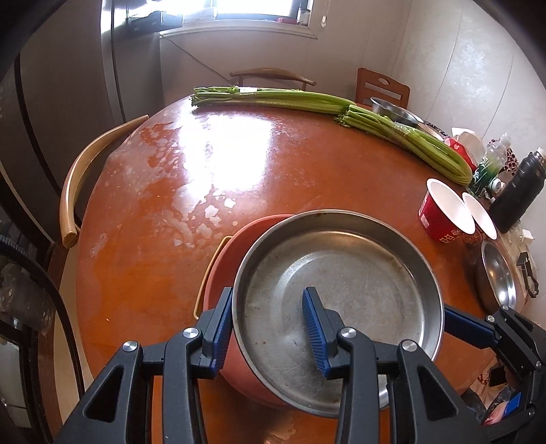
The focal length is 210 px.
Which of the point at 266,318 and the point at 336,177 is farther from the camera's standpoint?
the point at 336,177

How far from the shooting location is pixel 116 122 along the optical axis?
501 millimetres

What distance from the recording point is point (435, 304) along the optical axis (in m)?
0.104

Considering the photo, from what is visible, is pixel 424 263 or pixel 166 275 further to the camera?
pixel 166 275

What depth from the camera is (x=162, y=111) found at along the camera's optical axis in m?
0.390

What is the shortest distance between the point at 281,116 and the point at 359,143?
0.178 metres

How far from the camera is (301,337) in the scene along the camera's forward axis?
117 mm

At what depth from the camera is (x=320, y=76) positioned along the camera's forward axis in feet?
3.329

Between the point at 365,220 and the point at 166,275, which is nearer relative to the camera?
the point at 365,220

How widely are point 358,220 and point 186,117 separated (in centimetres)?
41.3

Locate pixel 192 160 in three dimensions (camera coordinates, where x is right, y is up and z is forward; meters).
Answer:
(-0.114, 0.114, 0.275)

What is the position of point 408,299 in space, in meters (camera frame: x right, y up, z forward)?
(0.100, -0.044, 0.125)

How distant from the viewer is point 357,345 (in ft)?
0.223

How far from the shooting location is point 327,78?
40.25 inches

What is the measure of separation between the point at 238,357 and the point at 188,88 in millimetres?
1360

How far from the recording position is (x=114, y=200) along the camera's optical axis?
0.215m

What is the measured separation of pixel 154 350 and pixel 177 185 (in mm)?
219

